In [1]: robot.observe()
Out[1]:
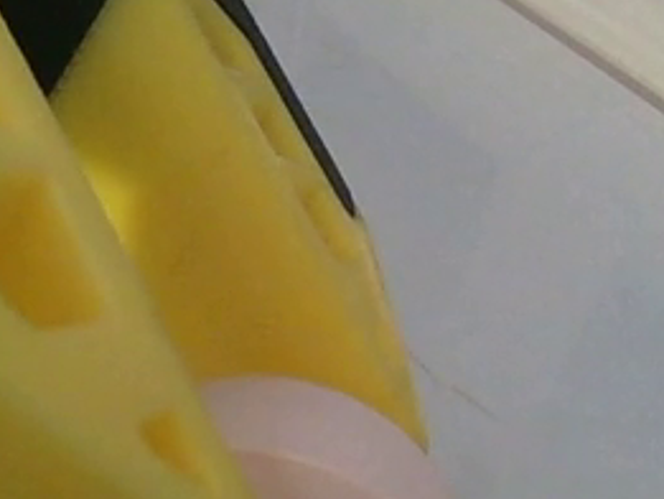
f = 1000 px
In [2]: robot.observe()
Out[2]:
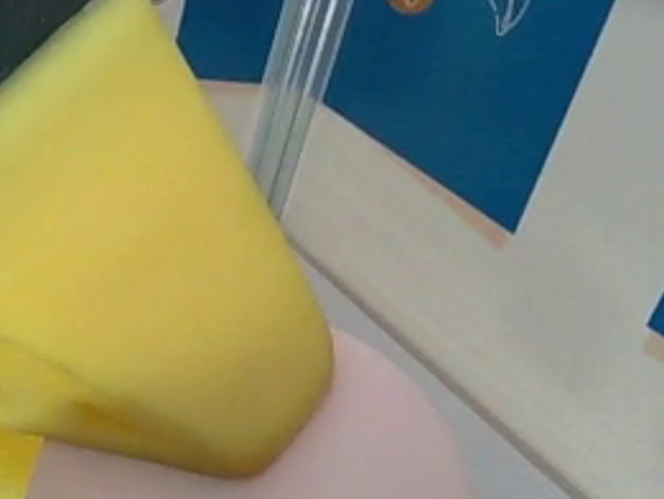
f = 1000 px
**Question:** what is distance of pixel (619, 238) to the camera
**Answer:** 68.8 cm

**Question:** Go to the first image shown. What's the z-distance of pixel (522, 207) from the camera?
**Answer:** 57.9 cm

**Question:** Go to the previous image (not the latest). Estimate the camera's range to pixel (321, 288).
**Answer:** 10.1 cm

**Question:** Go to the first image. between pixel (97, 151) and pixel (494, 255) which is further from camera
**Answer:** pixel (494, 255)

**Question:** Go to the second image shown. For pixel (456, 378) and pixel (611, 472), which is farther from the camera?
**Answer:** pixel (456, 378)

